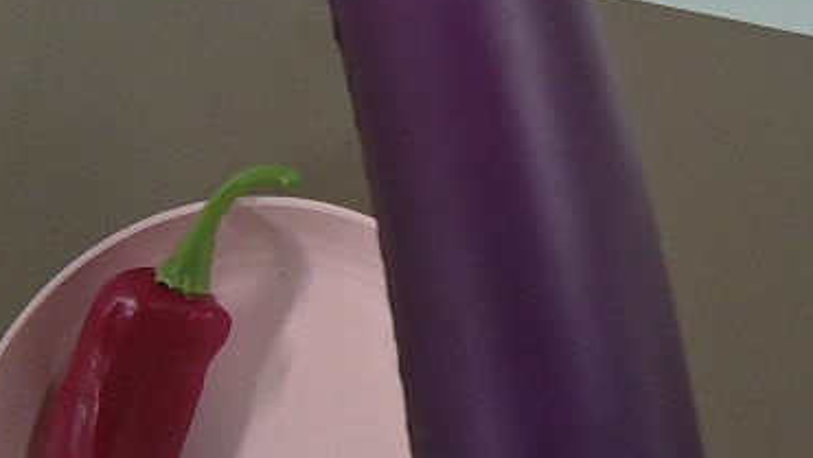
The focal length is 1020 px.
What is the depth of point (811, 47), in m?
0.345
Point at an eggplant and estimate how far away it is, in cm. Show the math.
Location: (502, 275)
Opposite edges: (367, 169), (623, 119)
Apparent size = sqrt((623 - 367)^2 + (169 - 119)^2) = 261 px
Actual size ≈ 2.8 cm
Depth = focal length * actual size / apparent size = 1020 * 2.8 / 261 = 10.9 cm
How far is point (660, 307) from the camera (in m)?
0.108
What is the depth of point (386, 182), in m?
0.108
